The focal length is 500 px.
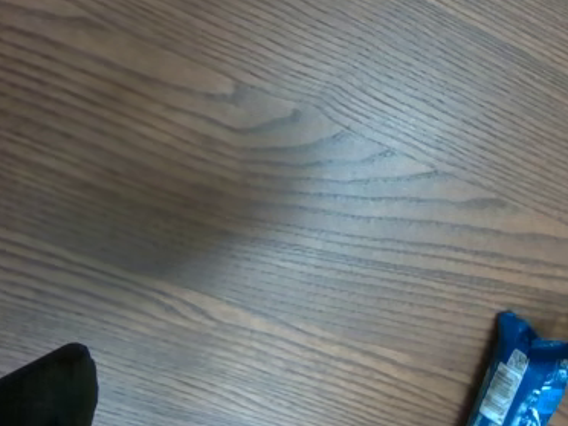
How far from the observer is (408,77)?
0.292m

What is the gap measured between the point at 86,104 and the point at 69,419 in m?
0.226

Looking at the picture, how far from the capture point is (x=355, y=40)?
0.940ft

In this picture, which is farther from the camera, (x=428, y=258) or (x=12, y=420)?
(x=428, y=258)

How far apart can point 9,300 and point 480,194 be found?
11.19 inches

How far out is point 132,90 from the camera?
283mm

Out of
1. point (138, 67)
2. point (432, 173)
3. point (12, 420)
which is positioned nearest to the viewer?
point (12, 420)

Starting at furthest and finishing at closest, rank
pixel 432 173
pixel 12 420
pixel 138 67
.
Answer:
pixel 432 173
pixel 138 67
pixel 12 420

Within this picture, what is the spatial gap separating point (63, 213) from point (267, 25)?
0.507ft

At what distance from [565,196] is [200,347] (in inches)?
10.10

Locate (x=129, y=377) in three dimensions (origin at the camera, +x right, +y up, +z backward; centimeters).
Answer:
(-9.0, -9.8, -31.1)

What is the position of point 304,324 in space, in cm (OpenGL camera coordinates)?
(1.4, -7.0, -31.4)

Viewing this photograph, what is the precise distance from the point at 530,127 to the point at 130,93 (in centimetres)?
24.4

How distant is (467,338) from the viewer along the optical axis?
325 millimetres

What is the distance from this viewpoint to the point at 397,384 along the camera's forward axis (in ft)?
1.069

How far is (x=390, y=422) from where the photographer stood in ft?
1.084

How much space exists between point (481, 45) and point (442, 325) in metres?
0.183

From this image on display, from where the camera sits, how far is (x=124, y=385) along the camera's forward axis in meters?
0.311

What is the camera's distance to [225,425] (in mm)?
321

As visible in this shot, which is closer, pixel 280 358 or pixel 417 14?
pixel 417 14

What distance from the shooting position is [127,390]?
0.312 m

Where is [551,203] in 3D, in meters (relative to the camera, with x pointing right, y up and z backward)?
(0.181, 0.006, -0.313)
